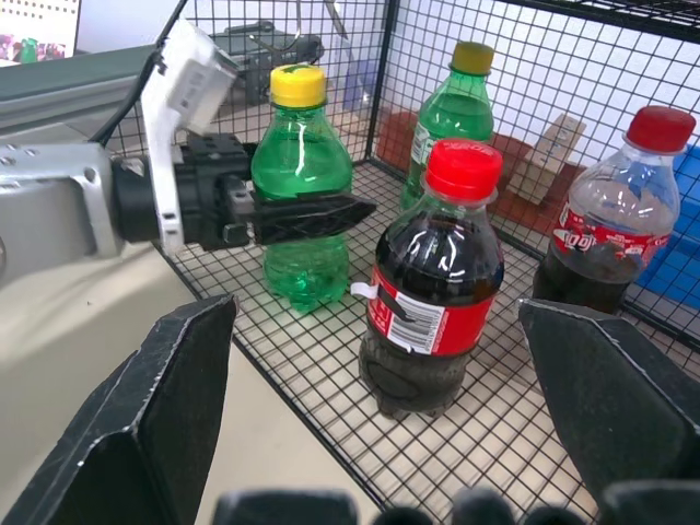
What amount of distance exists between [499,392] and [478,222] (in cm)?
14.2

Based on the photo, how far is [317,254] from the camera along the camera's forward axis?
292 mm

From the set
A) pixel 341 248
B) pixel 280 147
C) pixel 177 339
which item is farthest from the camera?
pixel 341 248

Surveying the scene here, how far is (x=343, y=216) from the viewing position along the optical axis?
25.5 cm

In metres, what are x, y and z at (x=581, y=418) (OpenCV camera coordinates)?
(0.044, 0.029, 0.079)

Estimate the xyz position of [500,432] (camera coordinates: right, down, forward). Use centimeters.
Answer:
(9.2, 10.1, 25.5)

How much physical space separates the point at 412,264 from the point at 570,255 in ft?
0.486

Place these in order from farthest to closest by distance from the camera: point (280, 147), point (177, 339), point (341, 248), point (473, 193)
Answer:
1. point (341, 248)
2. point (280, 147)
3. point (473, 193)
4. point (177, 339)

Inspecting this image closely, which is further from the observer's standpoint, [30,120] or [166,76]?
[30,120]

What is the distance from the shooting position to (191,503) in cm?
7.1

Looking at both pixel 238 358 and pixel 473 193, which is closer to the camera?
pixel 473 193

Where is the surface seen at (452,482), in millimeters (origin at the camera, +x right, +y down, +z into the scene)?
(57, 118, 229)

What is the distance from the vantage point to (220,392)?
90 millimetres

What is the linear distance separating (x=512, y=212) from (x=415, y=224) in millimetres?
254

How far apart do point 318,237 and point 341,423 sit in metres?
0.109

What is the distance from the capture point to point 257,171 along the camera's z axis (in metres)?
0.258

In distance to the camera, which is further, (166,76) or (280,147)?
(280,147)

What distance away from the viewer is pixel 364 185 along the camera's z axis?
460 mm

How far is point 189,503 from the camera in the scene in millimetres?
70

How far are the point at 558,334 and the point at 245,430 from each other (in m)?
0.199

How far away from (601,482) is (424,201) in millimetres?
140

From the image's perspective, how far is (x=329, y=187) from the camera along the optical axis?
0.260 metres

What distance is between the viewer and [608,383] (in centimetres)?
7.2
